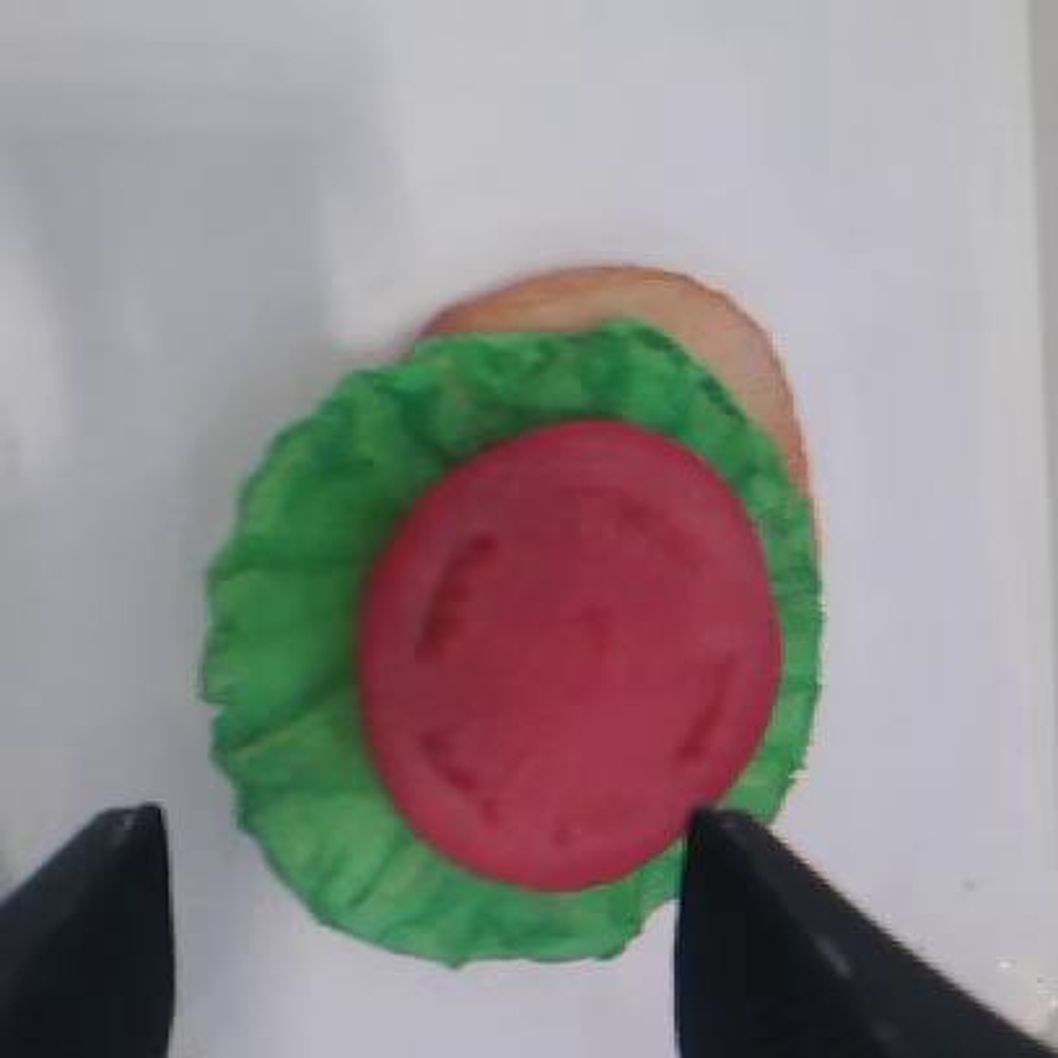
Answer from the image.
How wide is the red tomato slice located at (574,641), for grasping purposes?
A) 116 mm B) 45 mm C) 72 mm
C
Camera-to-red tomato slice located at (574,641) range?
A) 204 mm B) 52 mm C) 103 mm
A
